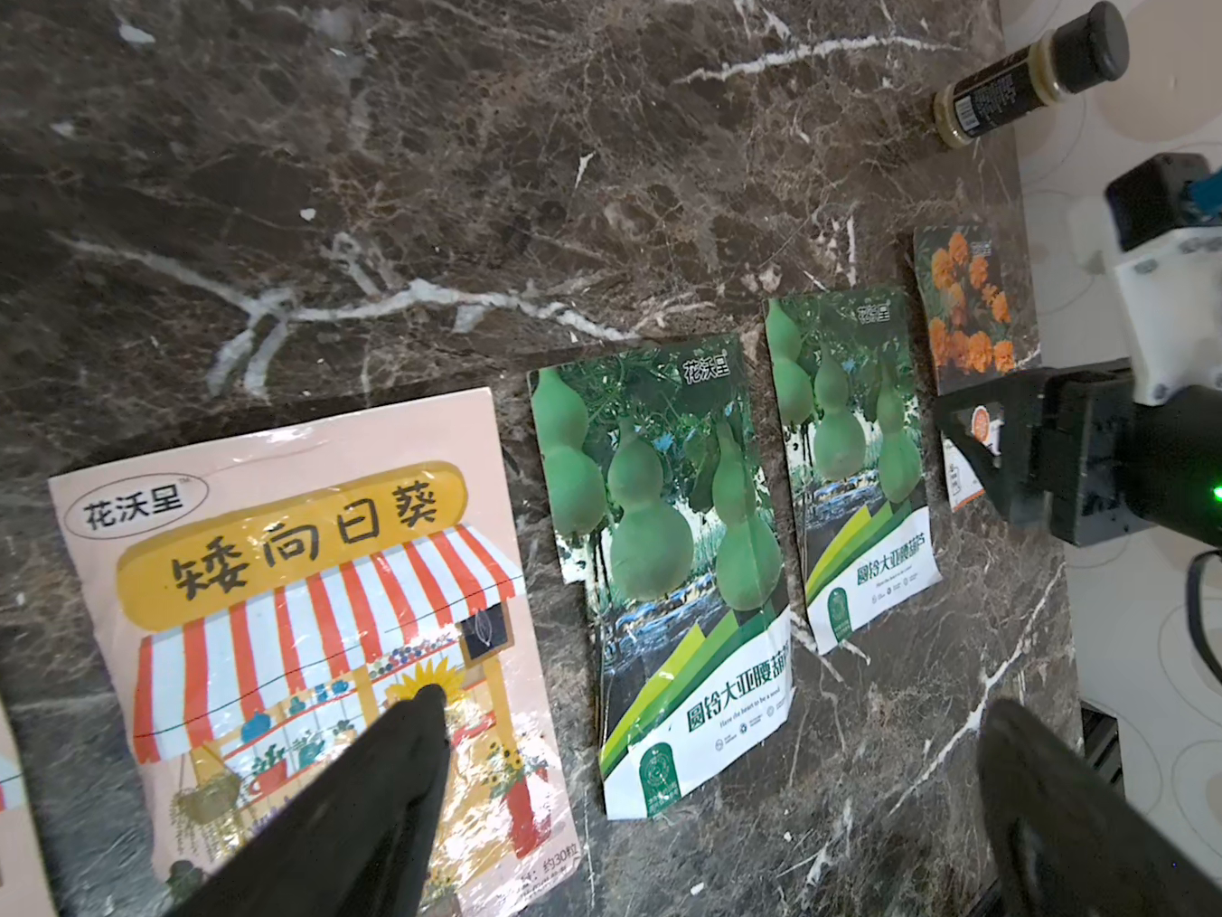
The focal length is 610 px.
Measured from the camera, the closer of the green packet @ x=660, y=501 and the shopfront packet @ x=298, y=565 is the shopfront packet.
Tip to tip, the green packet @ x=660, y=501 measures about 175 millimeters.
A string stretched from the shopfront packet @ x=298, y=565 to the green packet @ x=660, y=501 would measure 128 millimeters.
